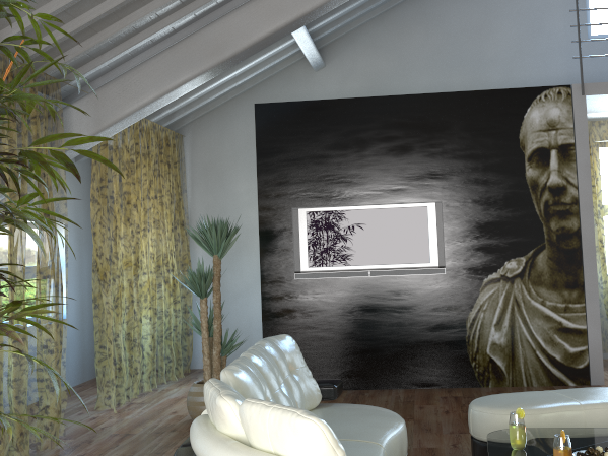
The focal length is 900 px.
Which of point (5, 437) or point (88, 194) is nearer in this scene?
point (88, 194)

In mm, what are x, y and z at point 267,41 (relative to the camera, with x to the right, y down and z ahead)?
(-275, -1405, 6704)

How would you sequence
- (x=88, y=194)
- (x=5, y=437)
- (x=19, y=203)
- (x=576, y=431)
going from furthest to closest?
(x=5, y=437), (x=88, y=194), (x=576, y=431), (x=19, y=203)

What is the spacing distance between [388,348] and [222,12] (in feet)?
10.6

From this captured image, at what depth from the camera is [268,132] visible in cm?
818

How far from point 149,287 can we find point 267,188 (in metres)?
11.3

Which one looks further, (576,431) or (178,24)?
(178,24)

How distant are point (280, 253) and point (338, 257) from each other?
531mm

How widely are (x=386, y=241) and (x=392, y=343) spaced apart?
903 millimetres

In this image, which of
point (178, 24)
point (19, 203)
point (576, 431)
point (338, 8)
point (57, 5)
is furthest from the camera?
point (338, 8)

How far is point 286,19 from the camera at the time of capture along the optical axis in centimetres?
656

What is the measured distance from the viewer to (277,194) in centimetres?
816

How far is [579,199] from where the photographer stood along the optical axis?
7.83 metres

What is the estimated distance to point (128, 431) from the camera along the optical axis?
21.7ft

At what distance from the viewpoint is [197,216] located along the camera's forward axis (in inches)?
392

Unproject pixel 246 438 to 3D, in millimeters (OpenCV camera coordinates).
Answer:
(-196, 711, 3109)

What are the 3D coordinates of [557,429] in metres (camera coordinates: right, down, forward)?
(1.28, 1.01, 4.61)

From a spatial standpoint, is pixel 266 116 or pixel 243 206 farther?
pixel 243 206

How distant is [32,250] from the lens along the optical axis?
10722 mm

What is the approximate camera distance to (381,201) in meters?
8.04

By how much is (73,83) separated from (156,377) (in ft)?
27.0

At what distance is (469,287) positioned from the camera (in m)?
7.93

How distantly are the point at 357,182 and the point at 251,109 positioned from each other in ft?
7.59
